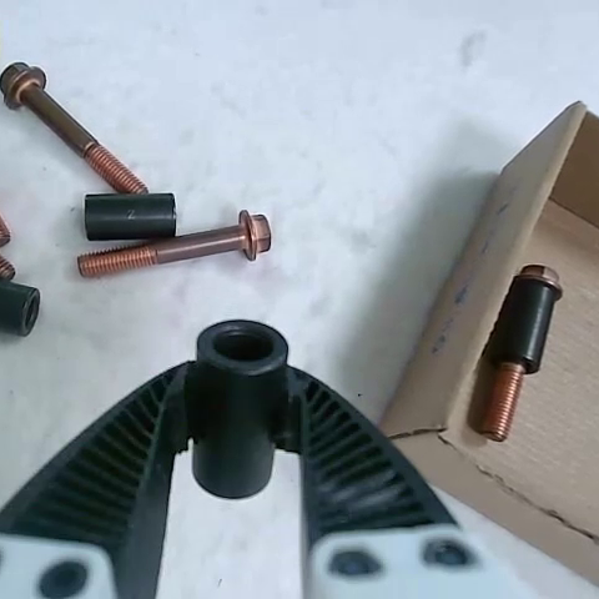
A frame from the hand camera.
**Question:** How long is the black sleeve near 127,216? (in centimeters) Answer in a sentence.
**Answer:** I'd guess 3.2 cm.

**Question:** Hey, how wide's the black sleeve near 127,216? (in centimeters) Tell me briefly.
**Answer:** Something like 1.6 cm.

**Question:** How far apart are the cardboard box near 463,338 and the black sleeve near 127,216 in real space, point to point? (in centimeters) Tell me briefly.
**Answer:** Straight line: 12.4 cm.

